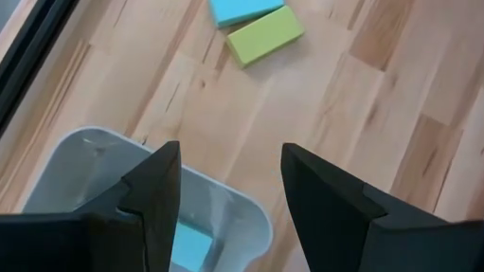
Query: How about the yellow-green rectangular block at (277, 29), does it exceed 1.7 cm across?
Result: Yes.
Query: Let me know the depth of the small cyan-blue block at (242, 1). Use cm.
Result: 26.4 cm.
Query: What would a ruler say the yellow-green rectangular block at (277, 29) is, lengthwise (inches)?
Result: 2.5 in.
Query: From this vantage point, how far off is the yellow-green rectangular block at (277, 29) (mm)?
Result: 263 mm.
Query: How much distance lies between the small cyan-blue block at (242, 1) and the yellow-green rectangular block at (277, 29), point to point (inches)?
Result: 1.5 in.
